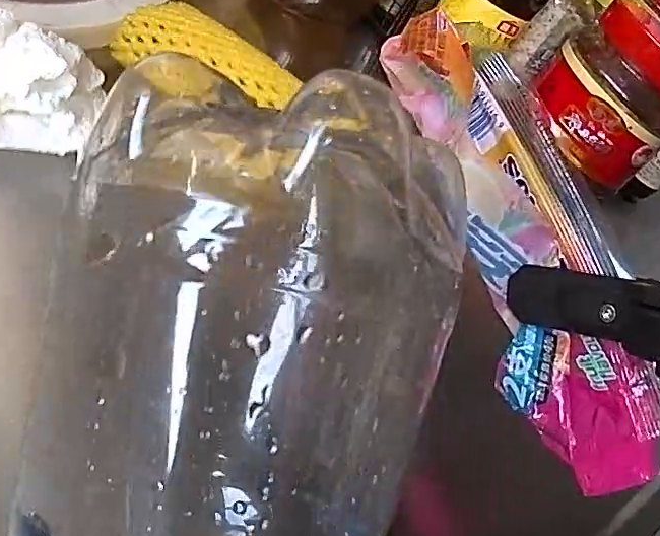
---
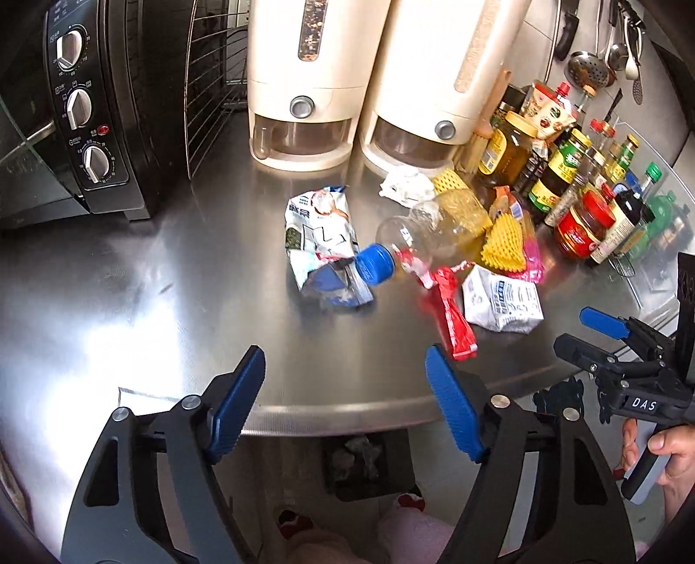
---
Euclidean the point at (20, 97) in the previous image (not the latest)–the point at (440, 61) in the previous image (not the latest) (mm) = 153
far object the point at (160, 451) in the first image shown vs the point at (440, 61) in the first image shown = point at (440, 61) in the first image shown
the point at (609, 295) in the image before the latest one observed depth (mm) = 167
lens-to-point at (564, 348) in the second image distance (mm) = 139
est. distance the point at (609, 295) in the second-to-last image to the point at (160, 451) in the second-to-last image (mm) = 136
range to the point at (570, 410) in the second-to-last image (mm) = 194
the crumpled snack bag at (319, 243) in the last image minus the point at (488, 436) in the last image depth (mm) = 168
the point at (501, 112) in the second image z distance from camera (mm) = 328
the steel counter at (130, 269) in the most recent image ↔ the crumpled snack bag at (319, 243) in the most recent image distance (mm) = 197
